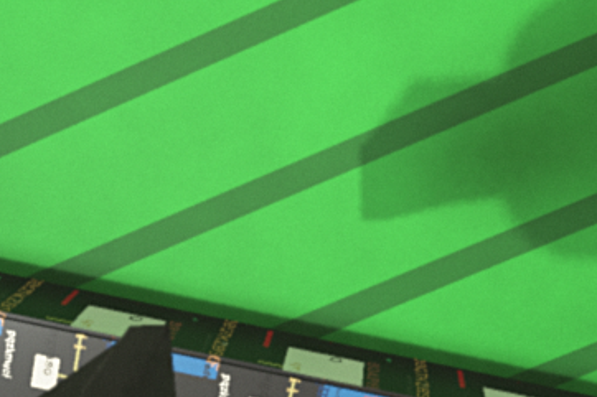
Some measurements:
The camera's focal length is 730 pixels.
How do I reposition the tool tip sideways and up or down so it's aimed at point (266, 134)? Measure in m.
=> 0.033m left; 0.020m up
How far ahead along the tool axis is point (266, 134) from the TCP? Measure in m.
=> 0.075m
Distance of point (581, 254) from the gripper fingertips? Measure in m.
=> 0.088m
